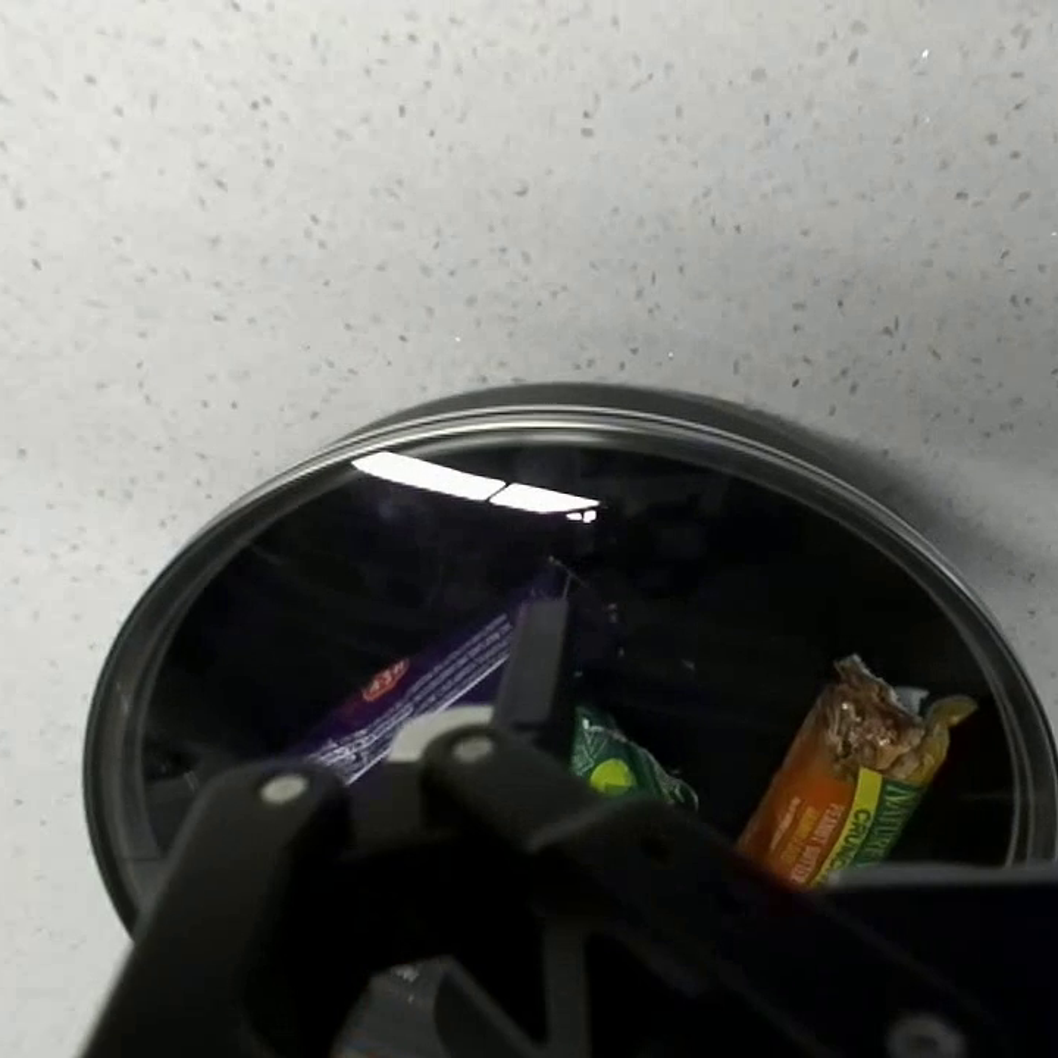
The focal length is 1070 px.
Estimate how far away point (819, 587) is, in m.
0.322
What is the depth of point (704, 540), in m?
0.318
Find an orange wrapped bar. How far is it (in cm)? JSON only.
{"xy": [836, 794], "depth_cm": 33.3}
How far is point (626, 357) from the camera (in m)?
0.310
